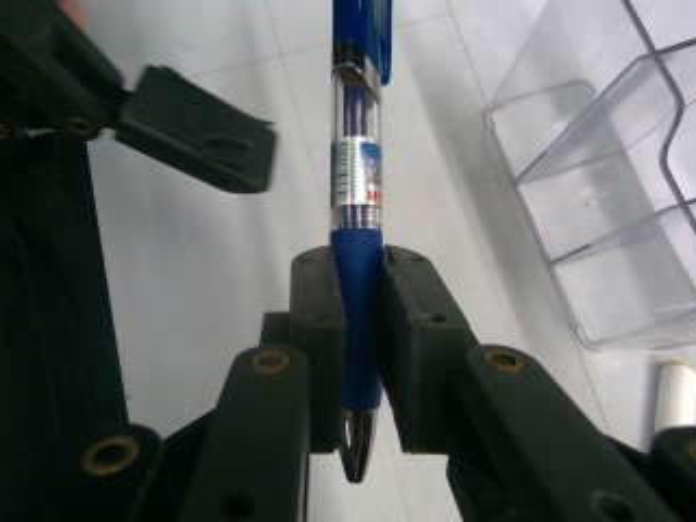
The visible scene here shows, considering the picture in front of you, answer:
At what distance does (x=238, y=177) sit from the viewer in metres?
0.120

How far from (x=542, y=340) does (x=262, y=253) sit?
13.2cm

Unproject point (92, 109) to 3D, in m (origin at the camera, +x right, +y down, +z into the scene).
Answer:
(-0.059, -0.035, 0.104)

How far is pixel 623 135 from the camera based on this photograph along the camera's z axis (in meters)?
0.152

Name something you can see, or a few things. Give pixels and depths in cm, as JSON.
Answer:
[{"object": "blue pen", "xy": [355, 164], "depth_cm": 8.8}, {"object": "small white cylinder", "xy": [677, 392], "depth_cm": 20.2}]

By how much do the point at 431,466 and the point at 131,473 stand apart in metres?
0.174

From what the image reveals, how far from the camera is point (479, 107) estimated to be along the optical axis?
0.239 meters

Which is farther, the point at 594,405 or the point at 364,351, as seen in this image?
the point at 594,405

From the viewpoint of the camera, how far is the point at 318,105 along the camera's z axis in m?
0.237

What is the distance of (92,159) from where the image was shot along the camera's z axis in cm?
22.7

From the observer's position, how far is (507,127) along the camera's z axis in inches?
9.24

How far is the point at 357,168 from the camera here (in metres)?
0.088

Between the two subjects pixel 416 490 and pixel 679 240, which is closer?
pixel 679 240

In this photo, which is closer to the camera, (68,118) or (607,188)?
(68,118)

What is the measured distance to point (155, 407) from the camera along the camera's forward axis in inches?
8.02

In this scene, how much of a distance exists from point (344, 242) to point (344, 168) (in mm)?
14

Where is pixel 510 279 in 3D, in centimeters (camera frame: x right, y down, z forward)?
(7.3, 0.8, 22.1)

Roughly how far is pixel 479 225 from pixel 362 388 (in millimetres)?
154
